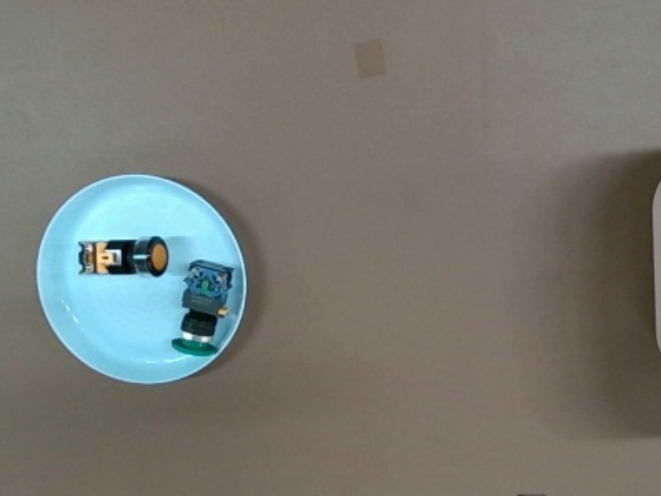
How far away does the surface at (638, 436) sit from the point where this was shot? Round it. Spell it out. fifty-six centimetres
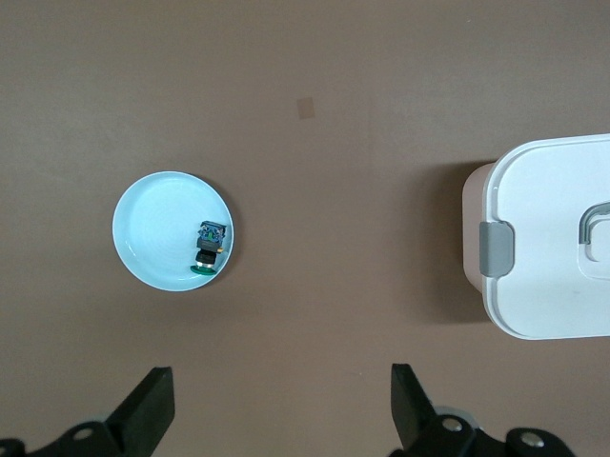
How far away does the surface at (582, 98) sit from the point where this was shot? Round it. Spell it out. fifty-four centimetres
